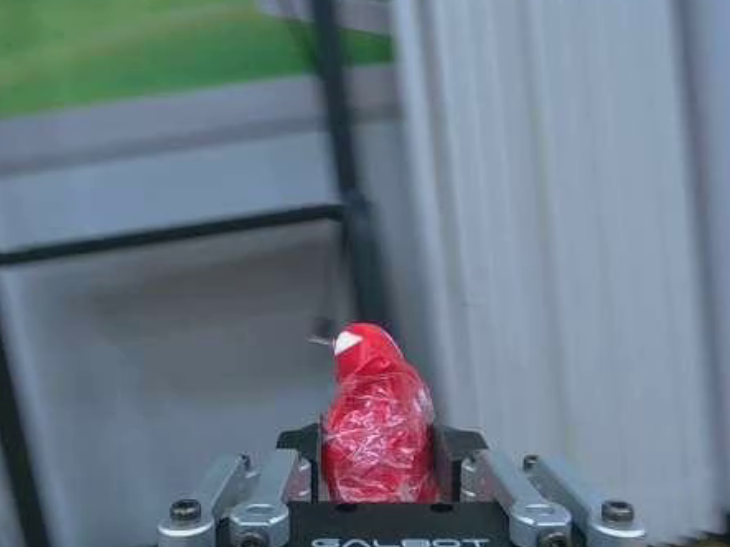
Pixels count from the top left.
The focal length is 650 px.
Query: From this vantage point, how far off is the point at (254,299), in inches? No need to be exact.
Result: It's roughly 40 inches from the lens.
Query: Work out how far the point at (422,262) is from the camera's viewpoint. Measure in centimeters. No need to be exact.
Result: About 91 centimeters from the camera.
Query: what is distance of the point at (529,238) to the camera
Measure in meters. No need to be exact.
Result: 0.90 meters or so.
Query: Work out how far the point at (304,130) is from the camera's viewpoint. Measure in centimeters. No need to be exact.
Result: Roughly 100 centimeters from the viewpoint.
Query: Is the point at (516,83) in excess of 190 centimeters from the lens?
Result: no
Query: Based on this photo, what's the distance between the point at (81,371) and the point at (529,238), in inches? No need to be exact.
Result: Approximately 28 inches.
